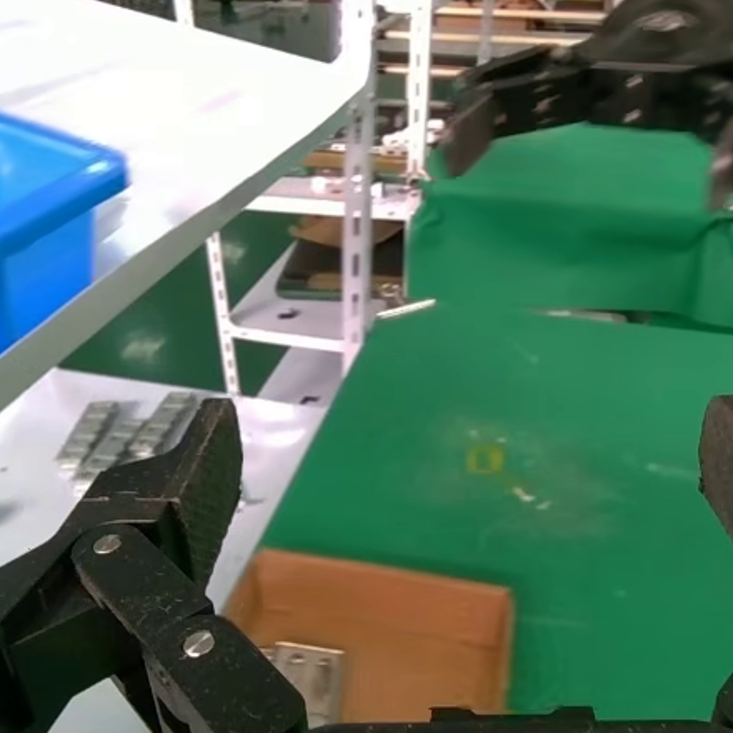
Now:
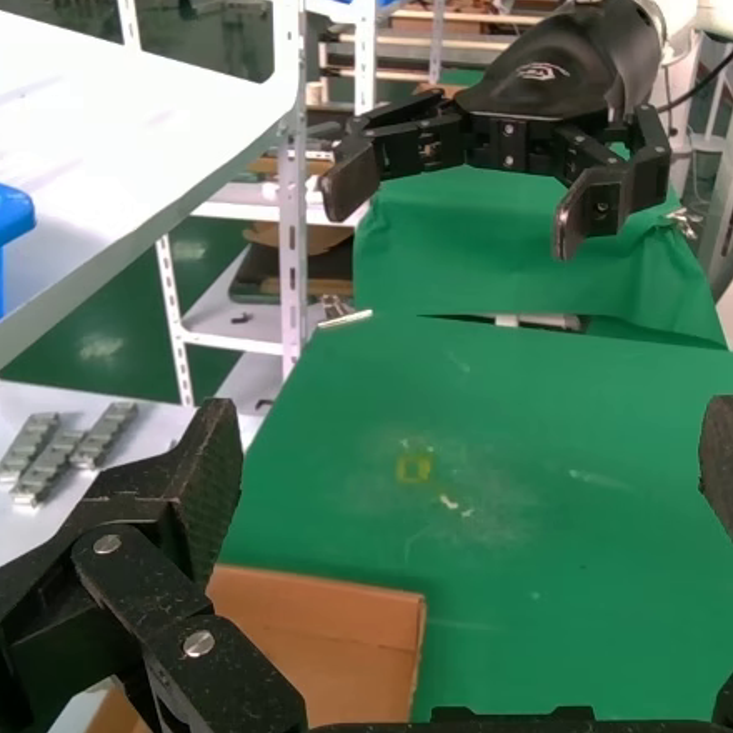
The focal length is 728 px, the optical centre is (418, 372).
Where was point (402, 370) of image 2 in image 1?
[467, 360]
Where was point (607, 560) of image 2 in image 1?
[693, 557]
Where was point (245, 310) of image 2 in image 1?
[292, 306]
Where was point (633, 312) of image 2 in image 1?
[694, 308]
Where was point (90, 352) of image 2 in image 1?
[138, 347]
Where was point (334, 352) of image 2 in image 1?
[396, 341]
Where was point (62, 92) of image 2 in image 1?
[133, 70]
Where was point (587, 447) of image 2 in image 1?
[664, 440]
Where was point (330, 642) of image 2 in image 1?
[407, 635]
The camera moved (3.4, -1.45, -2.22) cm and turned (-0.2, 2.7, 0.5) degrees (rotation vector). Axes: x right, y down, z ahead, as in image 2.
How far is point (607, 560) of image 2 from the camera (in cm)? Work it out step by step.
In image 1: (693, 557)
Lens distortion: small
Corrected for the turn = (693, 557) rotated by (0.2, -2.7, -0.5) degrees = (656, 549)
Parallax in x = 656 - 607 = 49 px
Pixels from centre = 656 - 418 = 238 px
Depth = (focal length * move right - pixels from centre * move ahead) / parallax = (728 * 3.4 - 238 * (-2.22)) / 49 = (2475.2 - (-528.36)) / 49 = 3003.56 / 49 = 61.3 cm
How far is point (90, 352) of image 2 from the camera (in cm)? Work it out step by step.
In image 1: (138, 347)
Lens distortion: small
Corrected for the turn = (138, 347) rotated by (0.2, -2.7, -0.5) degrees = (98, 347)
Parallax in x = 98 - 90 = 8 px, too small to triangulate
Depth by eye: about 227.7 cm
